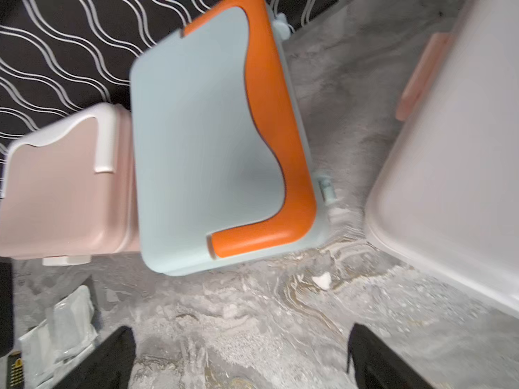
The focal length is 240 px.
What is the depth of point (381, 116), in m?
0.29
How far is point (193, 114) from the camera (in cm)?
19.8
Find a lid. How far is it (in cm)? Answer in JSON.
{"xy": [64, 214], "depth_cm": 24.7}
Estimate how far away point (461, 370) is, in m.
0.22
